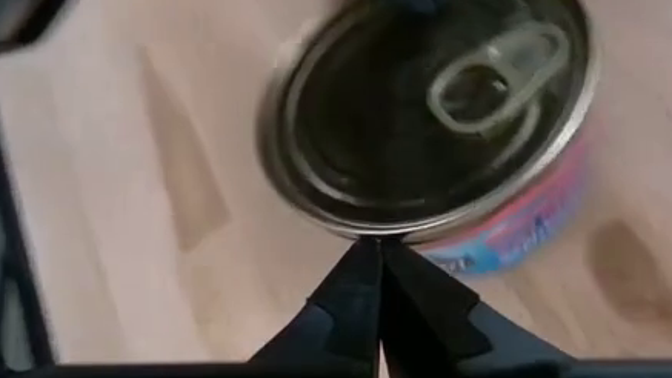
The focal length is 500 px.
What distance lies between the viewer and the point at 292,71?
142 millimetres

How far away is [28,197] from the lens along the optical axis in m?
0.28

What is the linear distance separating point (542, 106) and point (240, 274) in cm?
13.9

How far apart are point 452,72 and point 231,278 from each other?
0.13 metres

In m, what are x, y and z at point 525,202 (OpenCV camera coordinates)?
(0.043, 0.003, 0.115)

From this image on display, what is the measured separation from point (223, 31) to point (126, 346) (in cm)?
15.3

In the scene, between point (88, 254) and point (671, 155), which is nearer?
point (671, 155)

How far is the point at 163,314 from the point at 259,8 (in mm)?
143

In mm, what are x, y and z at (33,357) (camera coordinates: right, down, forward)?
(-160, 89, 265)

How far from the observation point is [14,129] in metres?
0.30

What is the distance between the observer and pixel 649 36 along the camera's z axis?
5.77 inches

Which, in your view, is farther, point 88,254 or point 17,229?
point 17,229

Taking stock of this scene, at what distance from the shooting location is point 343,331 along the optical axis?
6.7cm

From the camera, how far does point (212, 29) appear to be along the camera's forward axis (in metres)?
0.23

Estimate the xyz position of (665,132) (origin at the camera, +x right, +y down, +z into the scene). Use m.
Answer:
(0.094, -0.016, 0.143)

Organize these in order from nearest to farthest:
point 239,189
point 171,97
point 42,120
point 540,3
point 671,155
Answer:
point 540,3 → point 671,155 → point 239,189 → point 171,97 → point 42,120

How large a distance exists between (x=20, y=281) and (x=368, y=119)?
24.6cm

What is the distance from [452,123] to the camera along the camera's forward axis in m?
0.12

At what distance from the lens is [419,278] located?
84 millimetres

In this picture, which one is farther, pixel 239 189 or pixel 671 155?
pixel 239 189

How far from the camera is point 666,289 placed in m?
0.14

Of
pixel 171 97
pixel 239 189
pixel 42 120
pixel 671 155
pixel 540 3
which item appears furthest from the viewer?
pixel 42 120

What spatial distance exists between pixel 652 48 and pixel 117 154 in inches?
9.10
